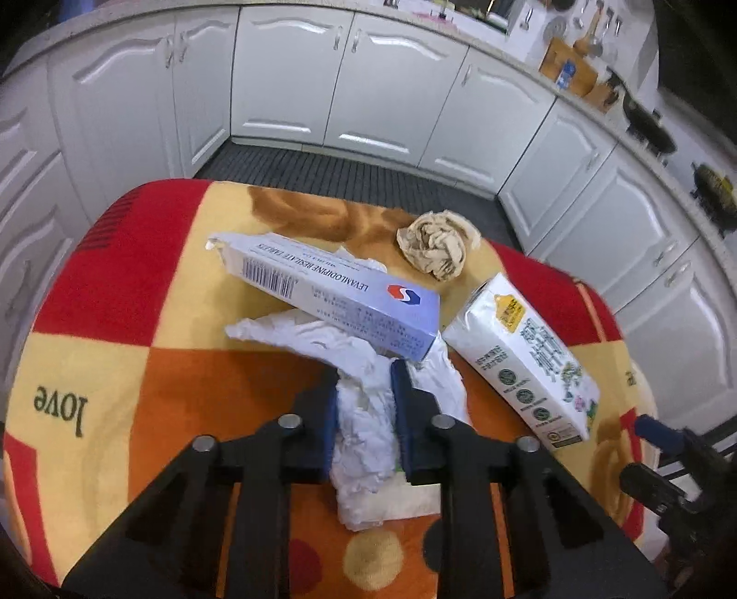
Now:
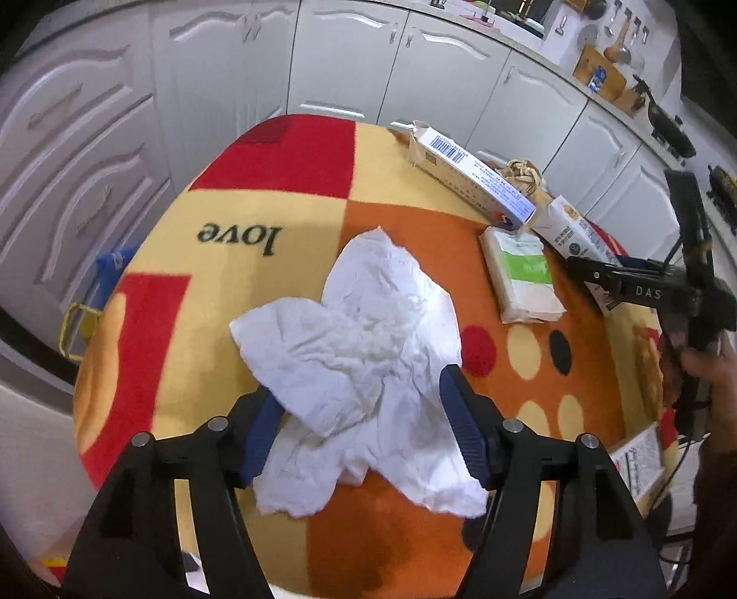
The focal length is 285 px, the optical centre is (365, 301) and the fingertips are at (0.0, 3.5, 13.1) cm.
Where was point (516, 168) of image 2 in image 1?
[425, 233]
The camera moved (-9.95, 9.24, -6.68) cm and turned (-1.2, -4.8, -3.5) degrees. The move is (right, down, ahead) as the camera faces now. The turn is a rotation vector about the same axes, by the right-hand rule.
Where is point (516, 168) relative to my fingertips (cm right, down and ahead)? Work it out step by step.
Match in image 1: (425, 233)
Lens distortion: too large to triangulate
Depth ≈ 23.7 cm
Right of the camera ≈ 15.5 cm
Down from the camera ≈ -13.6 cm
Offset = (right, down, depth) - fingertips = (15.5, -13.6, 23.7) - (0.0, 3.5, 13.1) = (15.5, -17.1, 10.6) cm
Between the fingers? no
